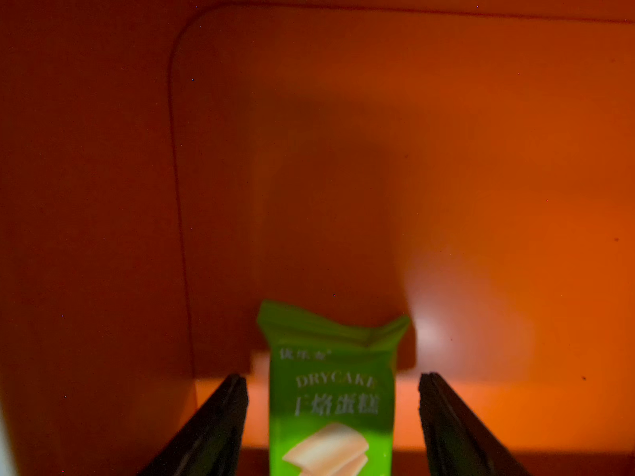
Tell me: the point at (194, 313) or the point at (379, 42), which is nearer the camera?
The point at (379, 42)
Tell me if the point at (224, 141) is beyond 5.1 centimeters from the camera. (yes/no)
Yes
please estimate depth for the point at (374, 434)
8.5 centimeters
